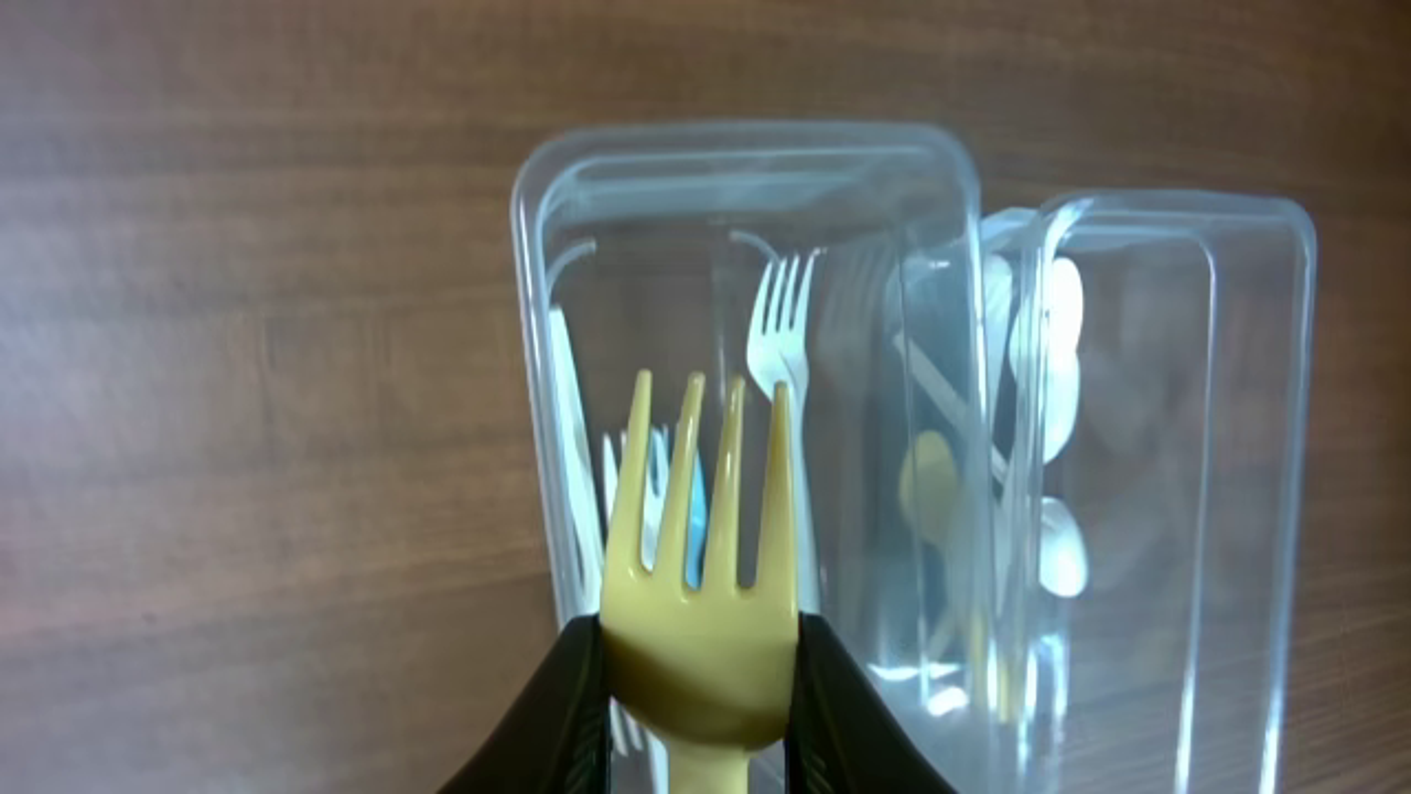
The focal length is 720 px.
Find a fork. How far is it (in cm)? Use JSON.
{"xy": [697, 642], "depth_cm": 8.9}
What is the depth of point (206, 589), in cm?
23.6
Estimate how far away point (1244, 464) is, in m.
0.409
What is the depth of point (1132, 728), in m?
0.402
